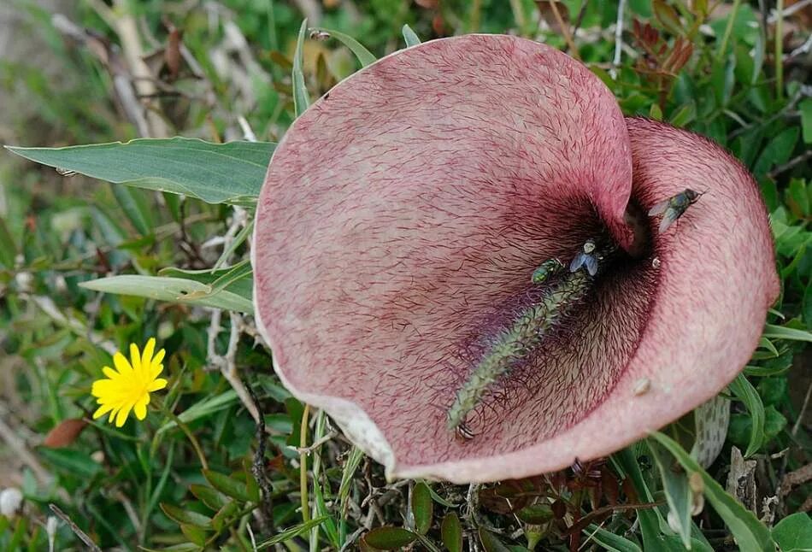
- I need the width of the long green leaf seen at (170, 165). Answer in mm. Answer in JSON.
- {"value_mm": 13}
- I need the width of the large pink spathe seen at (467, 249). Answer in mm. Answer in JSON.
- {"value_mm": 120}
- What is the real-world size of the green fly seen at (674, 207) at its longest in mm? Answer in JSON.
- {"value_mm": 12}
